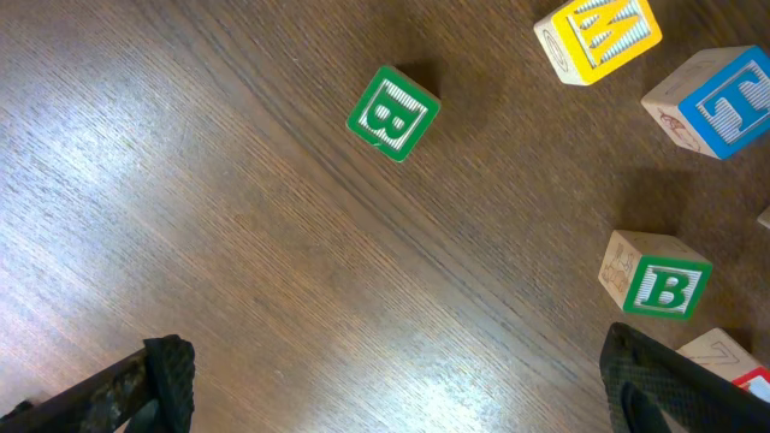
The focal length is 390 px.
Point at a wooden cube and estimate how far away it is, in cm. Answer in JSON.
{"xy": [656, 272], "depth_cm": 17.2}
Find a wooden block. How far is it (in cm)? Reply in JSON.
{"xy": [706, 104], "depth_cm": 14.6}
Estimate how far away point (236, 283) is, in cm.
24.3
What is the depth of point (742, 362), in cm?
18.7
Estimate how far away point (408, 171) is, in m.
0.203
